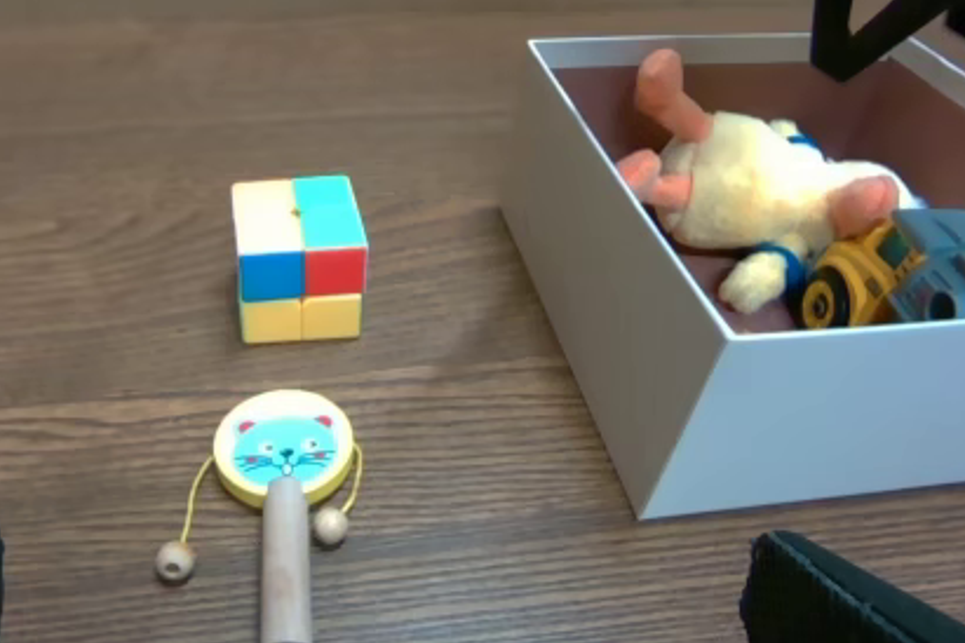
Q: In a copy of this image mirrored left-to-right, is the toy truck to the right or left of the cube at (299, 228)?
A: Left.
Q: With x increasing rightward in the image, would sorting the list [the yellow cat-face rattle, the toy truck] by descending x leave it unchanged?
A: No.
Q: Which way, right or left, should the robot turn its wrist to bring the yellow cat-face rattle to the middle of the picture?
A: Left.
